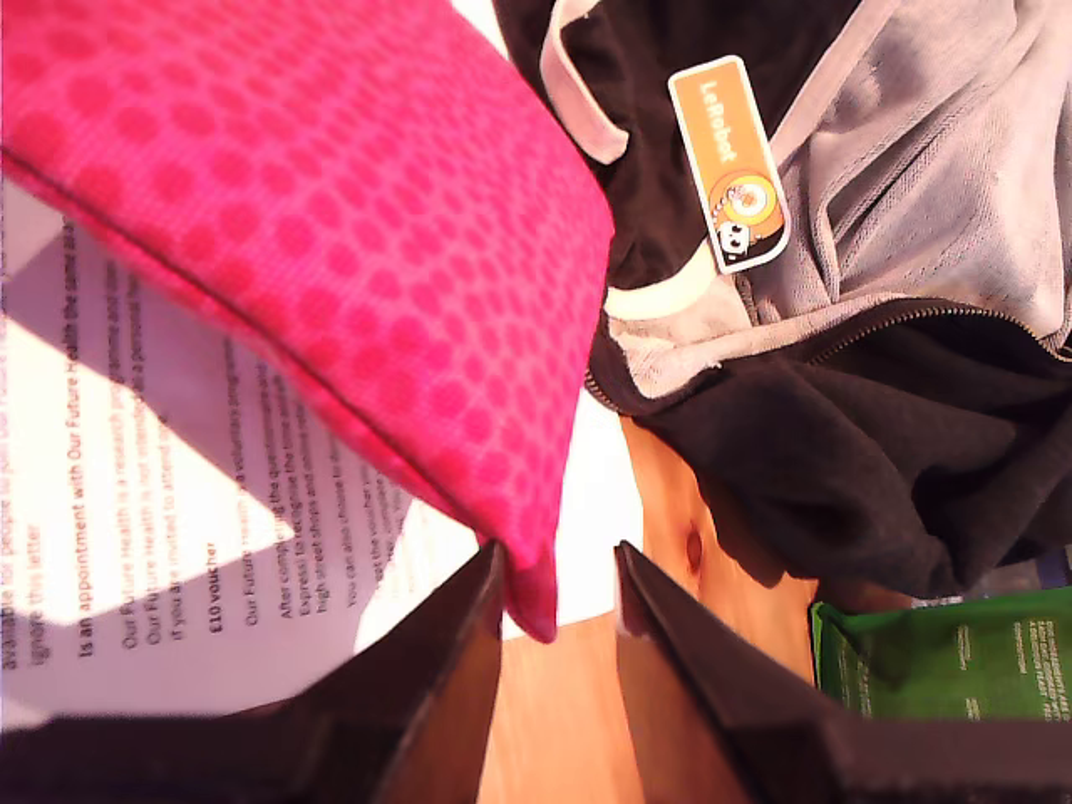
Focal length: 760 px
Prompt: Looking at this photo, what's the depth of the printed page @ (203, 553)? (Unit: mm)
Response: about 166 mm

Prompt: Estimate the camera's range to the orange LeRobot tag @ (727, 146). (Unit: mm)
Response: about 355 mm

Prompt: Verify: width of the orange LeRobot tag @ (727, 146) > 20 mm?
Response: yes

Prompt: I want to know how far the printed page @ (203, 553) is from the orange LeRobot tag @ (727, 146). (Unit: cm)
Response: about 29.1 cm

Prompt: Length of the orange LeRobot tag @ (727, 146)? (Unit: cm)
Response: about 9.9 cm

